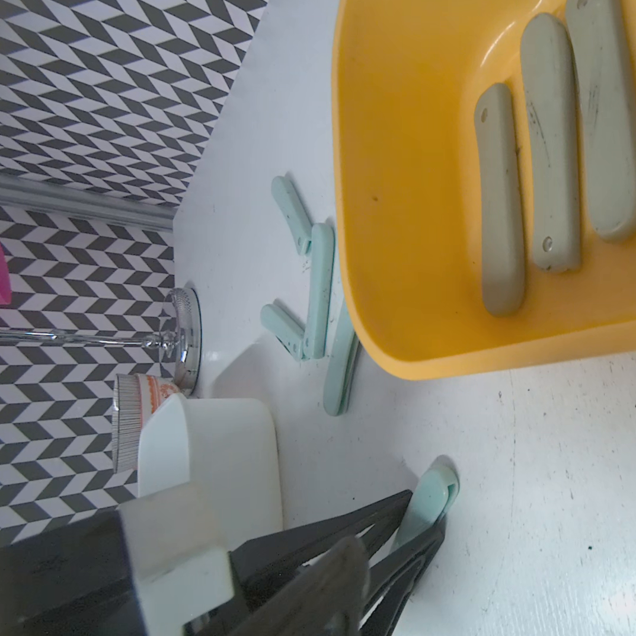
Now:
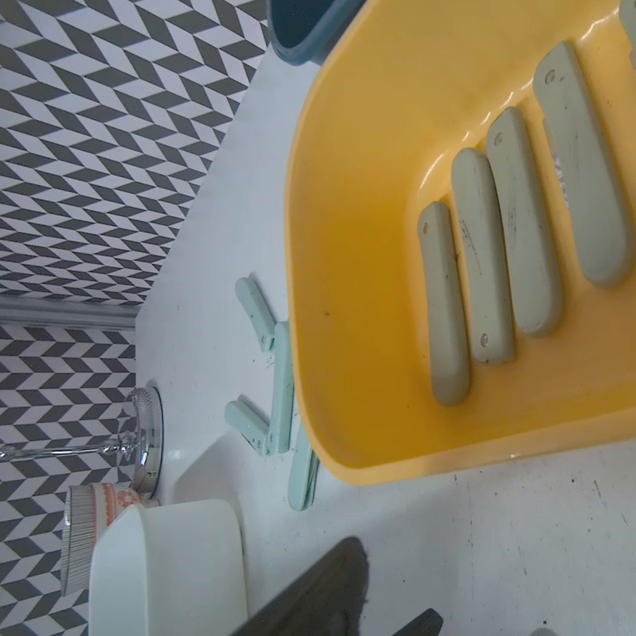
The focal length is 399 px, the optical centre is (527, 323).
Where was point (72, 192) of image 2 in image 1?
[106, 76]
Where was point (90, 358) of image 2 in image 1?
[132, 255]
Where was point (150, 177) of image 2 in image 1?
[184, 65]
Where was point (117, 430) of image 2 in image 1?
[158, 328]
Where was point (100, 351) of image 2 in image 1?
[140, 250]
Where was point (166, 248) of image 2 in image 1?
[200, 147]
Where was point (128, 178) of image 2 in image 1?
[162, 64]
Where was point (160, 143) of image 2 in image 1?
[193, 25]
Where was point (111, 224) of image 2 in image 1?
[146, 116]
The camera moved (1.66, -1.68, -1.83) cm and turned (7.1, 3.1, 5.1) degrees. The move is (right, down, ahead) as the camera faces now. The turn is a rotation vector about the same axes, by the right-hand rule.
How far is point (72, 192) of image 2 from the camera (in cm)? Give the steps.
Same point in image 1: (106, 76)
Lens distortion: small, but non-square pixels can throw off triangulation
Estimated depth ~ 50.6 cm
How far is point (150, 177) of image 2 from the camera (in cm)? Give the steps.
Same point in image 1: (184, 65)
Lens distortion: small, but non-square pixels can throw off triangulation
Estimated depth ~ 51.6 cm
